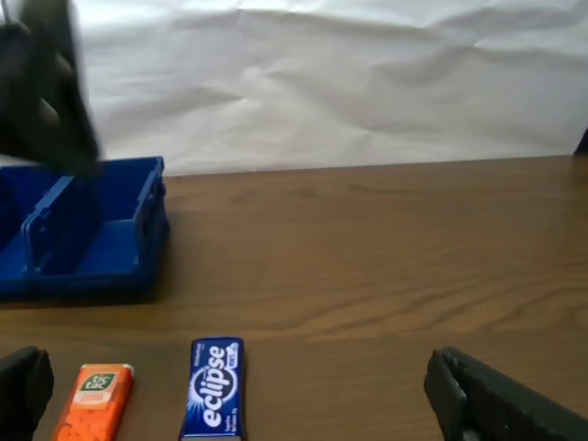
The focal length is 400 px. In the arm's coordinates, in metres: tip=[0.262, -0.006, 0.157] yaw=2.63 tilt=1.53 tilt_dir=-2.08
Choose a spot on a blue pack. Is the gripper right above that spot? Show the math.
Blue pack: at (214, 397)
Spot straight below the gripper: below the image
Gap right in the image ≈ -0.030 m
Gap up in the image ≈ 0.094 m
Image right, in the arm's axes = (cos(yaw), sin(yaw)) = (cos(2.63), sin(2.63)) = (-0.872, 0.490)
Image up, in the arm's axes = (-sin(yaw), cos(yaw)) = (-0.490, -0.872)
Move = gap right × image right + gap up × image up = -0.030 × (-0.872, 0.490) + 0.094 × (-0.490, -0.872) = (-0.020, -0.097) m
Target = tip + move = (0.262, -0.006) + (-0.020, -0.097) = (0.242, -0.103) m
Distance to move = √((-0.020)² + (-0.097)²) = 0.099 m
Lined up (within 0.02 m)? 0.099 ≥ 0.02, so no
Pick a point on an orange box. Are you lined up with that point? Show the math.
Orange box: at (90, 422)
Spot straight below the gripper: below the image
Gap right in the image ≈ -0.109 m
Gap up in the image ≈ 0.081 m
Image right, in the arm's axes = (cos(yaw), sin(yaw)) = (cos(2.63), sin(2.63)) = (-0.872, 0.490)
Image up, in the arm's axes = (-sin(yaw), cos(yaw)) = (-0.490, -0.872)
Move = gap right × image right + gap up × image up = -0.109 × (-0.872, 0.490) + 0.081 × (-0.490, -0.872) = (0.055, -0.124) m
Target = tip + move = (0.262, -0.006) + (0.055, -0.124) = (0.317, -0.130) m
Distance to move = √(0.055² + (-0.124)²) = 0.136 m
Lined up (within 0.02 m)? 0.136 ≥ 0.02, so no
